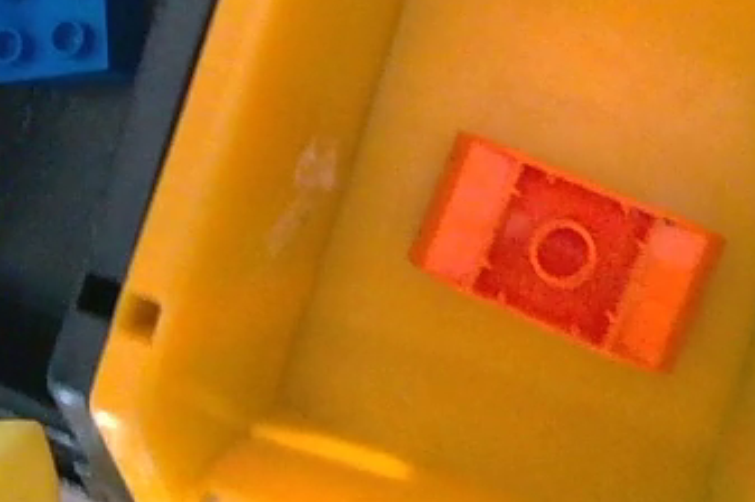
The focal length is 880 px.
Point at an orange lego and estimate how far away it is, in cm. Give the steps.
Pixel: (608, 270)
Edges: (434, 200), (695, 306)
Apparent span = √((695 − 434)² + (306 − 200)²) = 282 px
True span ≈ 5.8 cm
Depth = focal length × true span / apparent span = 880 × 5.8 / 282 = 18.1 cm
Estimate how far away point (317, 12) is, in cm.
15.7
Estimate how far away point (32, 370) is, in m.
0.195
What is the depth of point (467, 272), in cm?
18.5
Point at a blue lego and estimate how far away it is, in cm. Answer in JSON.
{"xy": [66, 5], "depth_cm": 21.2}
